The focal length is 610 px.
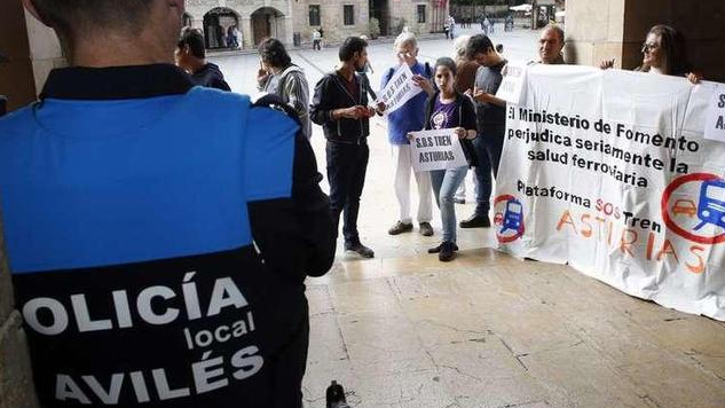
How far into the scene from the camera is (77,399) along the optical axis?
123cm

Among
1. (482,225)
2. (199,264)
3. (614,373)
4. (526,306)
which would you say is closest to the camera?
(199,264)

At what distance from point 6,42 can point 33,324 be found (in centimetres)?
305

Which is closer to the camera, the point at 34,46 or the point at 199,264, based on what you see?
the point at 199,264

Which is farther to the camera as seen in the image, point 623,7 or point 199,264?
point 623,7

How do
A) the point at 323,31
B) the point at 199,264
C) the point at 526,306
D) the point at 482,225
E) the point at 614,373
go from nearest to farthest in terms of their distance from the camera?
the point at 199,264 → the point at 614,373 → the point at 526,306 → the point at 482,225 → the point at 323,31

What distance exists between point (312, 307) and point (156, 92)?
3.31 metres

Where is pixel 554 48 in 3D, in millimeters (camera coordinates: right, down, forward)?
(1668, -1345, 5217)

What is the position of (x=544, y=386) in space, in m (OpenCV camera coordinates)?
(0.94, 0.94, 3.18)

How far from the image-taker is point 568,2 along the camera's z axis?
5.41 m

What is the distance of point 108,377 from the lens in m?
1.16

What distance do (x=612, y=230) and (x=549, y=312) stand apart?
2.85ft

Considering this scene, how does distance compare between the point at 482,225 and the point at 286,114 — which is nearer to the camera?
the point at 286,114

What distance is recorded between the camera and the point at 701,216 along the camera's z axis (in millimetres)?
3918

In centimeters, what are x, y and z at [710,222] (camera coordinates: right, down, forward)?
(222, 12, 388)

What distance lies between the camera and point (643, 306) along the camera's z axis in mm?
4094

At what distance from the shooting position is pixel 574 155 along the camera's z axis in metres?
4.60

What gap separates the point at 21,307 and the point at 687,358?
11.1ft

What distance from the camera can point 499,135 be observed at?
6.08m

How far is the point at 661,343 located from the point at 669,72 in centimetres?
188

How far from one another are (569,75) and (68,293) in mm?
4194

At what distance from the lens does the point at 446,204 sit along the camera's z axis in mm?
5212

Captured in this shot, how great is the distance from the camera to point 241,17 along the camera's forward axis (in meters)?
39.8
